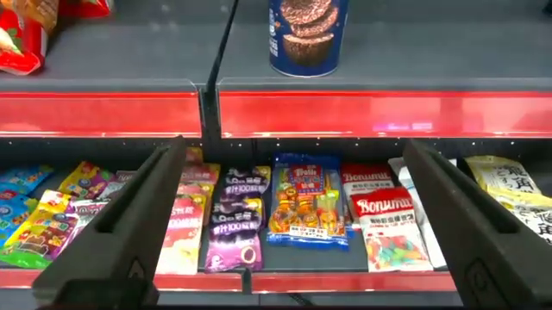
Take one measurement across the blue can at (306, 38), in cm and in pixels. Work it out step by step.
Real size ~ 6.8 cm
Edge pixels: (269, 38), (341, 38)
Size in pixels = 341 - 269 = 72 px
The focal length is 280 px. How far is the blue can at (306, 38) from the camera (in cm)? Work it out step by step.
Depth = focal length * real size / size in pixels = 280 * 6.8 / 72 = 26.4 cm
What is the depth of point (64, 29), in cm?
36.0
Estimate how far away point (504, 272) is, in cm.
7.0
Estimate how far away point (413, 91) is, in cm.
27.2
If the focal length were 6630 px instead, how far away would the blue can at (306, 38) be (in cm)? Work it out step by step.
Depth = focal length * real size / size in pixels = 6630 * 6.8 / 72 = 626.2 cm
